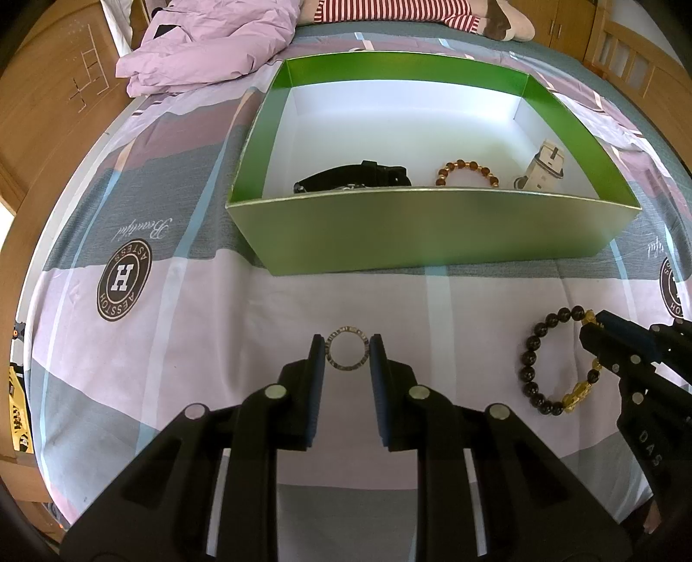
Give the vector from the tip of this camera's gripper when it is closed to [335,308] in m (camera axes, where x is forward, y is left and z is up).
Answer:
(0.031, 0.006, 0.014)

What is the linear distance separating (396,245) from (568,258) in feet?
0.52

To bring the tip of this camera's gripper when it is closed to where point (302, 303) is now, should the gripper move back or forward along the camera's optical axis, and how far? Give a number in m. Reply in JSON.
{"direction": "forward", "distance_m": 0.033}

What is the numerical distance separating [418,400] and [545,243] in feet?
0.48

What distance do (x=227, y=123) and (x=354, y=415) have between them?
340 millimetres

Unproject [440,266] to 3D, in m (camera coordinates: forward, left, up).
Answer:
(0.169, -0.063, 0.006)

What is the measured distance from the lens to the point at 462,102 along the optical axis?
23.6 cm

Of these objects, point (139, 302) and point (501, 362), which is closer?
point (501, 362)

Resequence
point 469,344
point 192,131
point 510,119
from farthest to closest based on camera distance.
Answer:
point 192,131 > point 510,119 > point 469,344

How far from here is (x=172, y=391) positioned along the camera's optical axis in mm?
140

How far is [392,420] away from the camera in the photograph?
0.232 feet

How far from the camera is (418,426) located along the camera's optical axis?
0.07 m

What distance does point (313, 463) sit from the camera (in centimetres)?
12.1

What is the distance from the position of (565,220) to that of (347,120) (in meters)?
0.23

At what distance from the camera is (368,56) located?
0.644 ft

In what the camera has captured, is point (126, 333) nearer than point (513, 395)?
No

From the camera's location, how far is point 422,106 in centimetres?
24.6

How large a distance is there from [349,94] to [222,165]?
0.15 m

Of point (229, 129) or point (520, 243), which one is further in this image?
point (229, 129)

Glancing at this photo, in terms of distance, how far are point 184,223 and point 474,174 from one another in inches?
10.22

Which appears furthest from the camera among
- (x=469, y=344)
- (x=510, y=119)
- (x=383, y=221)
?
(x=510, y=119)

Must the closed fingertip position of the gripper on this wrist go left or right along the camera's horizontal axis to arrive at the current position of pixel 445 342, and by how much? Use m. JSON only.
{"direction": "right", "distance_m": 0.059}

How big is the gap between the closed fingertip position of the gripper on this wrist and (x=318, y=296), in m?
0.04

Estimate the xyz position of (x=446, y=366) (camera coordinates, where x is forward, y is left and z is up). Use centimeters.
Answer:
(14.0, -5.8, -5.3)

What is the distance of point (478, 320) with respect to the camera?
0.495 ft

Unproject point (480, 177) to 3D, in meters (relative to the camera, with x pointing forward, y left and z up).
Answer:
(0.201, -0.118, 0.086)

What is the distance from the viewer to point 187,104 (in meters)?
0.33
